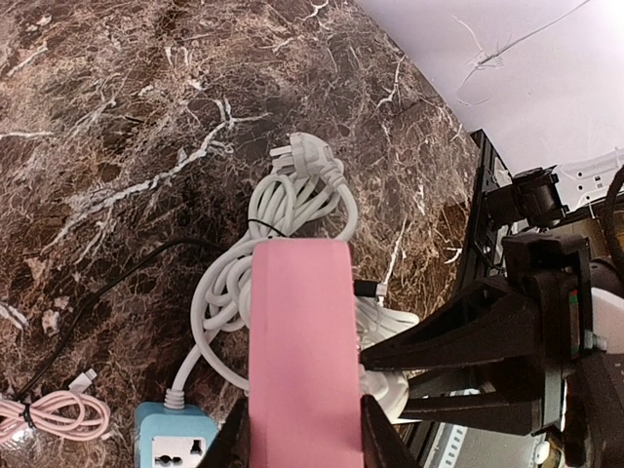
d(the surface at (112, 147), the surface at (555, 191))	0.527 m
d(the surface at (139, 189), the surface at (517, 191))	0.499 m
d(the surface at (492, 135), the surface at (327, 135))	0.492 m
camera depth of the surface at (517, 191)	0.440 m
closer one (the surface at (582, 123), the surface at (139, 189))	The surface at (139, 189)
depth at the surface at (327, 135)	0.342 m
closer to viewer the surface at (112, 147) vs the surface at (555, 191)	The surface at (112, 147)
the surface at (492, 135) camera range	0.626 m
